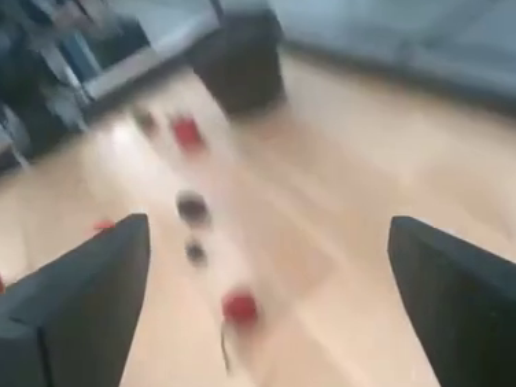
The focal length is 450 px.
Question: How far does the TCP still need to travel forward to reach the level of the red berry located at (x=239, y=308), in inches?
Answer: 6 in

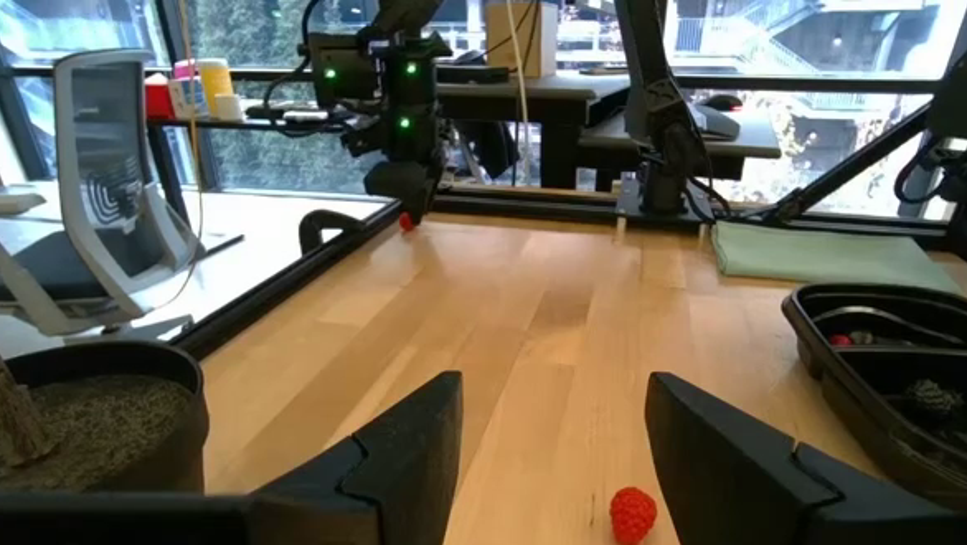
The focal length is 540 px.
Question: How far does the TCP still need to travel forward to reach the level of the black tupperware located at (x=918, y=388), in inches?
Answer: 9 in

